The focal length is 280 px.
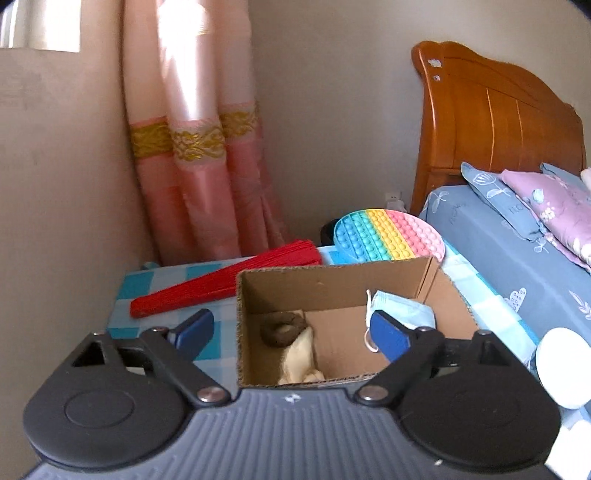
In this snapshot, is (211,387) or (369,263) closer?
(211,387)

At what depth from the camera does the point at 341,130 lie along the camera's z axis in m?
0.975

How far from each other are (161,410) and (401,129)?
1.186m

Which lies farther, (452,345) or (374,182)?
(374,182)

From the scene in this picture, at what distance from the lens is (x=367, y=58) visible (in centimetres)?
82.1

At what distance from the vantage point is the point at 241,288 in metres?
0.266

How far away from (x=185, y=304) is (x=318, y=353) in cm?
18.0

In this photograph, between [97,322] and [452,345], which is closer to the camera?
[452,345]

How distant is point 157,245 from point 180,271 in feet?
0.623

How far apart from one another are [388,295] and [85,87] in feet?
1.540

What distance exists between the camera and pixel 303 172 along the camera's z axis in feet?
3.432

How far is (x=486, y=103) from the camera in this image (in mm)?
830

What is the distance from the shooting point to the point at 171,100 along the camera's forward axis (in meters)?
0.337

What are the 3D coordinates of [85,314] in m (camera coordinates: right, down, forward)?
(-0.248, 0.079, 0.254)

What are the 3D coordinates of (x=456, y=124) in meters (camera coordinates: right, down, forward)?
(0.631, -0.475, 0.843)

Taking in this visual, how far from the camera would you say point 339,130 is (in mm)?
974

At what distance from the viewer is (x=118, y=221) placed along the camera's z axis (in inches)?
14.81

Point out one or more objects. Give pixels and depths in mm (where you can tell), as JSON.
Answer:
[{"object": "cream cloth", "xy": [299, 356], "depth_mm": 236}, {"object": "brown ring", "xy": [283, 329]}, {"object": "blue face mask", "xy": [403, 314]}, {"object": "open cardboard box", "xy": [332, 277], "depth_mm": 295}, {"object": "red folded fan", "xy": [225, 284], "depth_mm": 350}, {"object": "bed", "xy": [517, 259], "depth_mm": 574}]
